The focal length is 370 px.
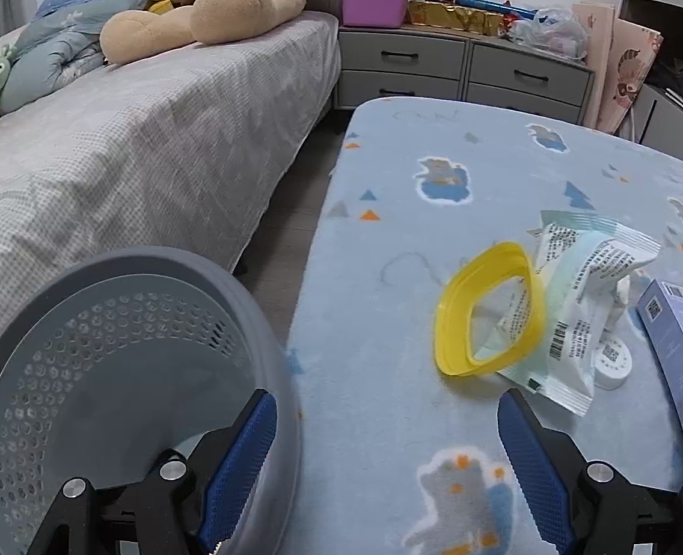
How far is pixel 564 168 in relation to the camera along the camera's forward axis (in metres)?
0.370

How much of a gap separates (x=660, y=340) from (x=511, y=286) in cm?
12.0

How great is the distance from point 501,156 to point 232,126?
1.572 ft

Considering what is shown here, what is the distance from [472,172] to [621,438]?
282 millimetres

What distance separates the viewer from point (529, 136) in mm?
427

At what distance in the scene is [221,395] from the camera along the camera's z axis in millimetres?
339

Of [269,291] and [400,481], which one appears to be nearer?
[400,481]

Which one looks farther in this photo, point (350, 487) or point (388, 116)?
point (388, 116)

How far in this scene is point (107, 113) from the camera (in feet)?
1.307

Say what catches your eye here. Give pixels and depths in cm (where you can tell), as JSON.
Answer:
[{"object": "yellow ring", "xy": [490, 317]}, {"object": "bed", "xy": [103, 164], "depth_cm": 36.2}, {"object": "grey perforated basket", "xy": [103, 380], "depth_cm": 28.5}, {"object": "purple tub", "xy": [374, 1], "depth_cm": 100.5}]

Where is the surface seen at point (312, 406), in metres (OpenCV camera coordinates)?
(-0.016, 0.067, 0.186)

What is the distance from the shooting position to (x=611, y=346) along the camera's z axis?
0.187 meters

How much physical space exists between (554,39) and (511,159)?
1.098 metres

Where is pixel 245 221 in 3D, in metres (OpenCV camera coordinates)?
(-0.201, -0.117, 0.747)

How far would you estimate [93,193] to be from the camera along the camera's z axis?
351 millimetres

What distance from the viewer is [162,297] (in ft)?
0.838

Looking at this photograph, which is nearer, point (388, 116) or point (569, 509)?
point (569, 509)

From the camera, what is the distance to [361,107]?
47.9 cm
